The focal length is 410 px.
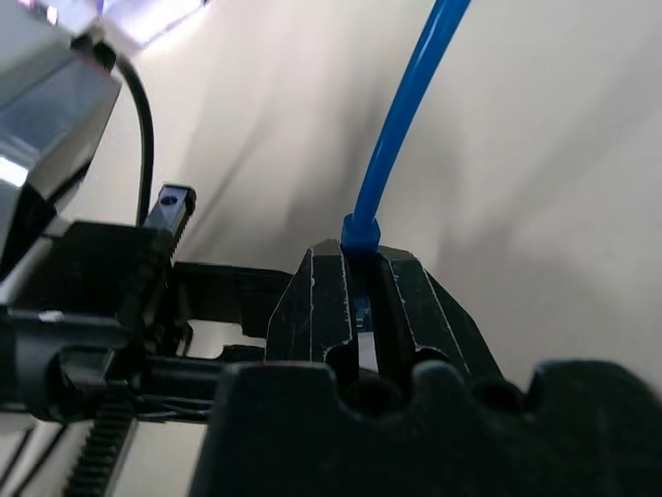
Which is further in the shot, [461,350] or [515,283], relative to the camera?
[515,283]

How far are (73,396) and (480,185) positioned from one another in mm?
130

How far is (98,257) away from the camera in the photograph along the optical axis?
0.100 m

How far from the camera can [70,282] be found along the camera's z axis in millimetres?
94

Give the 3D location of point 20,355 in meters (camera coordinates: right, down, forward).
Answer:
(-0.068, 0.024, 0.090)

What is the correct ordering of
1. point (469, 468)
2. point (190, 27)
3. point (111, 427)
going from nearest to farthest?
point (469, 468), point (111, 427), point (190, 27)

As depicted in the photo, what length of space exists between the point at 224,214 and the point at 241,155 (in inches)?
1.30

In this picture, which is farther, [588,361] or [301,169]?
[301,169]

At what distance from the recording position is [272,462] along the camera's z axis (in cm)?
4.7

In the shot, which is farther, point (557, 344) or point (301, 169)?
point (301, 169)

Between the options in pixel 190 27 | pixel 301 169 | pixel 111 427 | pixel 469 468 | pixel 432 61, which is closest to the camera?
pixel 469 468

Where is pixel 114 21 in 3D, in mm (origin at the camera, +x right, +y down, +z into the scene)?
(-159, -171, 306)

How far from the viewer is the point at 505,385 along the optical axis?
0.204ft

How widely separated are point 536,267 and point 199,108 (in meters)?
0.221

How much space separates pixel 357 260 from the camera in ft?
0.334

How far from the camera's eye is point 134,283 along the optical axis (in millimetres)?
100

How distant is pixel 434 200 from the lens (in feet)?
0.469

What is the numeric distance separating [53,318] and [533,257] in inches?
4.80

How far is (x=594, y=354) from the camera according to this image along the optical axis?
10.0 cm

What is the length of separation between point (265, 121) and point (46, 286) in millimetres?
144

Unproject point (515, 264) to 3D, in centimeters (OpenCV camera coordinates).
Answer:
(5.5, 0.5, 11.7)

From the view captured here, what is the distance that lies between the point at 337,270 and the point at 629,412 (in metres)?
0.050

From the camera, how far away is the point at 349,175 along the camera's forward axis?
16.1cm
